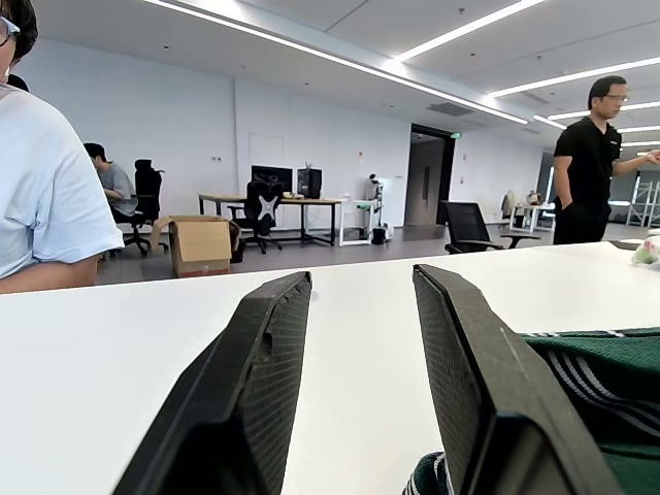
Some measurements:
<question>Distance to the spot at pixel x=62, y=174 exceeds distance to the spot at pixel x=432, y=375 by how much (centimeters)?</question>
<answer>around 56.5 cm</answer>
<question>For this image, determine the depth of the spot at pixel x=305, y=302. Use centimeters.</question>
<answer>around 9.8 cm</answer>
<question>Camera distance of the spot at pixel x=523, y=456 (centimeters)?</question>
<answer>around 5.0 cm</answer>
<question>Is the spot at pixel x=17, y=281 at a shallower depth than the spot at pixel x=486, y=333? Reply YES or NO.</question>
<answer>NO</answer>
<question>What's the range from the camera to the spot at pixel x=97, y=212 (centimeters)?</question>
<answer>around 69.4 cm</answer>
<question>Tell me how far it is between the spot at pixel x=62, y=174 and the spot at pixel x=305, y=302. Use centimeters.</question>
<answer>around 81.6 cm</answer>
<question>How far are the spot at pixel x=17, y=281 and the spot at pixel x=486, y=333 from each other (centimeters)?</question>
<answer>around 86.0 cm</answer>
